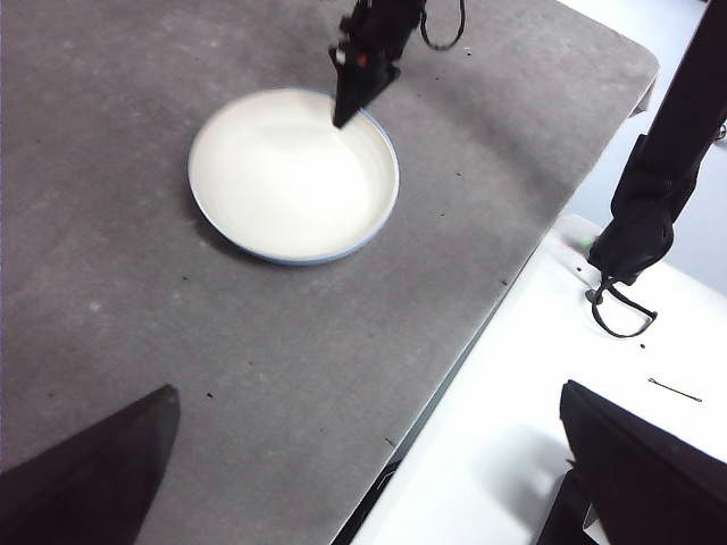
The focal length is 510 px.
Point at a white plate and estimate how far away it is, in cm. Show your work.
Position in the image: (297, 187)
Opposite edges: (200, 130), (385, 220)
Span in pixels = sqrt((385 - 200)^2 + (220 - 130)^2) = 206 px
Physical span ≈ 22.3 cm
Depth = focal length * physical span / span in pixels = 510 * 22.3 / 206 = 55.2 cm
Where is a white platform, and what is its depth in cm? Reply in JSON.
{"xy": [475, 479], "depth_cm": 44.1}
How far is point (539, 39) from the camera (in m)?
0.851
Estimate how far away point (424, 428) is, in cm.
45.9
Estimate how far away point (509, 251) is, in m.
0.591
